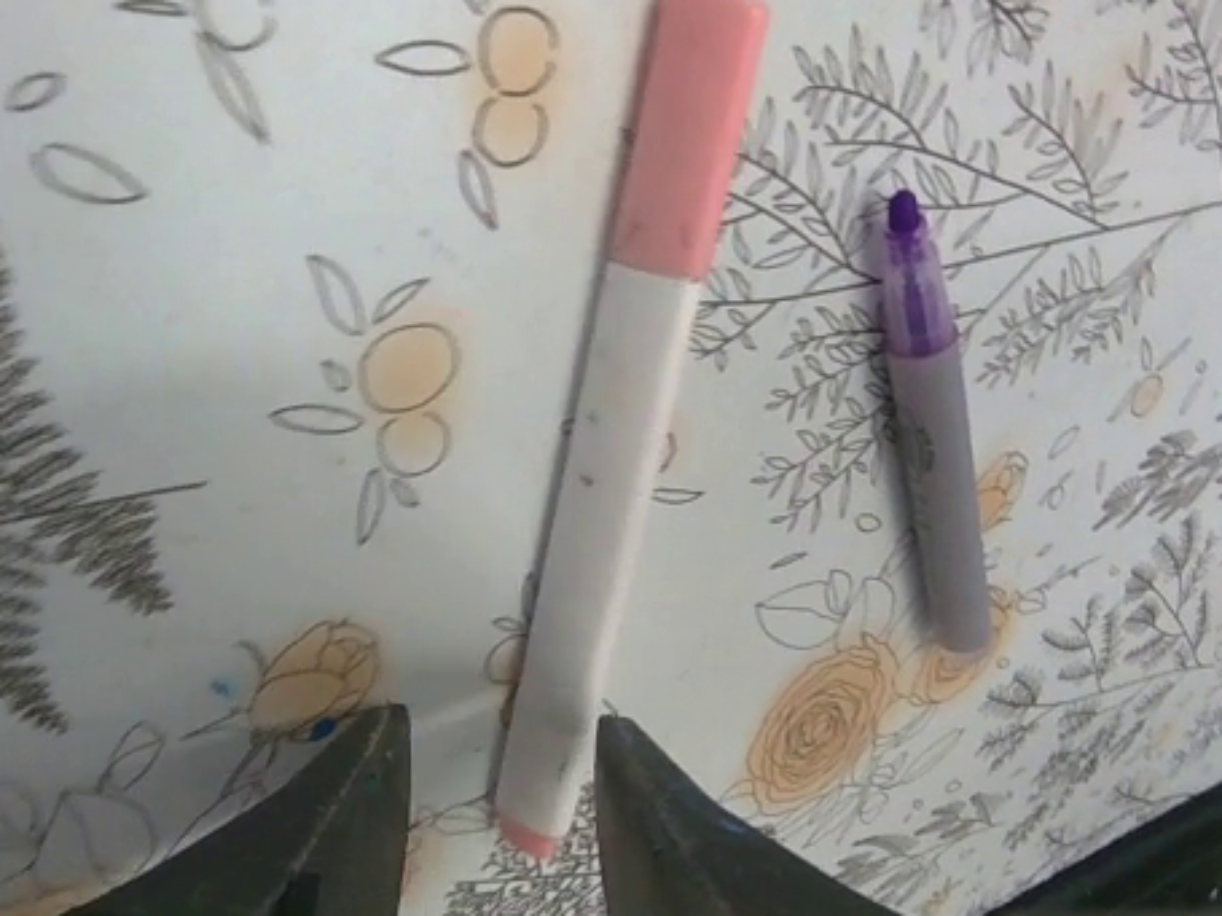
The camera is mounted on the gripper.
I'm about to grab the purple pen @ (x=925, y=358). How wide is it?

1.1 cm

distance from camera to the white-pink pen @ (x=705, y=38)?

11.9 cm

